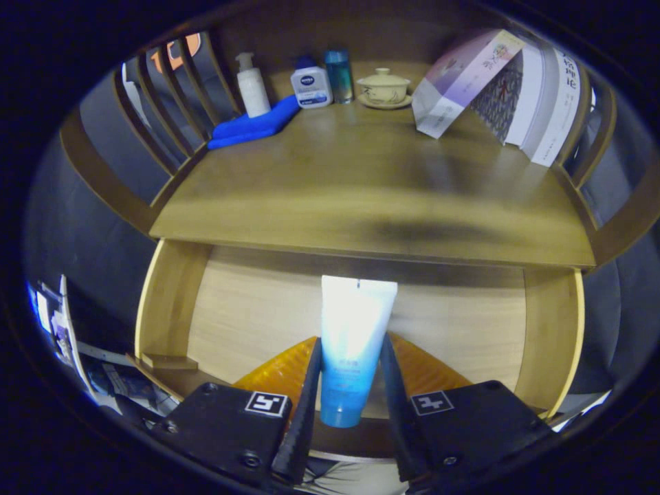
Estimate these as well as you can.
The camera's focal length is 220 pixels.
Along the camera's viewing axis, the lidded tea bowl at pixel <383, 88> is 23 cm out.
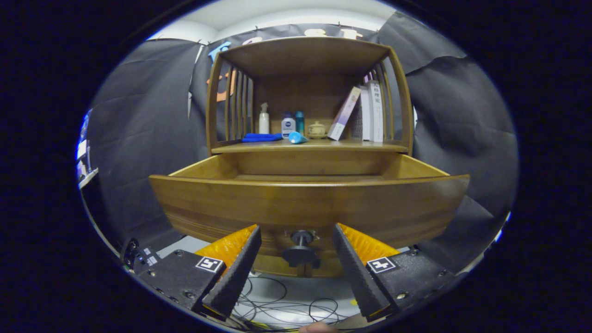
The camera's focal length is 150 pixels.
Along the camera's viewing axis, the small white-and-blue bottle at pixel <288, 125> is 61 cm out.
